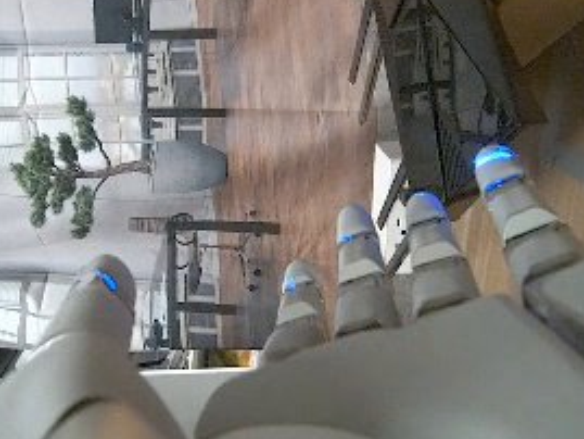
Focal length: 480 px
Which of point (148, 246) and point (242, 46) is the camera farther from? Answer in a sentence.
Of point (148, 246) and point (242, 46), the more remote from the camera is point (148, 246).

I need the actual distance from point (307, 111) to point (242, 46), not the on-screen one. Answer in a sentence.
Taking depth into account, point (307, 111) and point (242, 46) are 11.7 cm apart.

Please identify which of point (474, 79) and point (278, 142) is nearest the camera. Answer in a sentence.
In the comparison between point (474, 79) and point (278, 142), the closer to the camera is point (474, 79).

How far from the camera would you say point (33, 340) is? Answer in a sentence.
Relative to the camera, point (33, 340) sits at a depth of 72.6 cm.

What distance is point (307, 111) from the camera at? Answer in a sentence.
Point (307, 111) appears at a camera distance of 65.1 cm.

